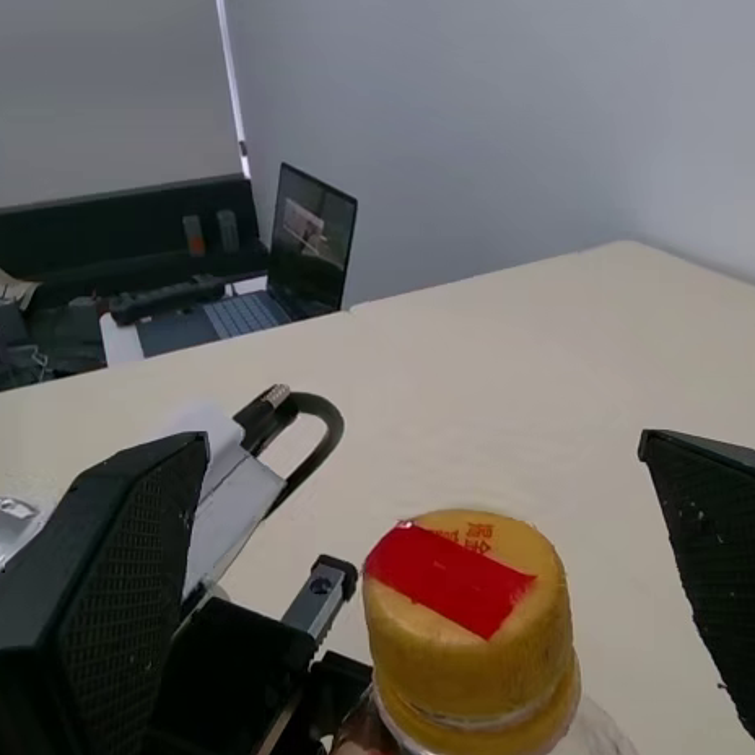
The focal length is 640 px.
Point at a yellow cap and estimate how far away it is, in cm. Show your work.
Position in the image: (475, 698)
Endpoints: (372, 649), (570, 621)
Size in the image = √((570 − 372)² + (649 − 621)²) = 200 px
True size ≈ 2.6 cm
Distance from the camera = focal length × true size / size in the image = 640 × 2.6 / 200 = 8.3 cm
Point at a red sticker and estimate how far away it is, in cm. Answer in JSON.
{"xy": [472, 589], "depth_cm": 8.0}
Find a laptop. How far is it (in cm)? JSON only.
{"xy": [313, 226], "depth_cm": 100.2}
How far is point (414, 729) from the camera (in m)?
0.083
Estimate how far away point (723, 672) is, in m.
0.081
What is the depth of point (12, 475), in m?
0.468
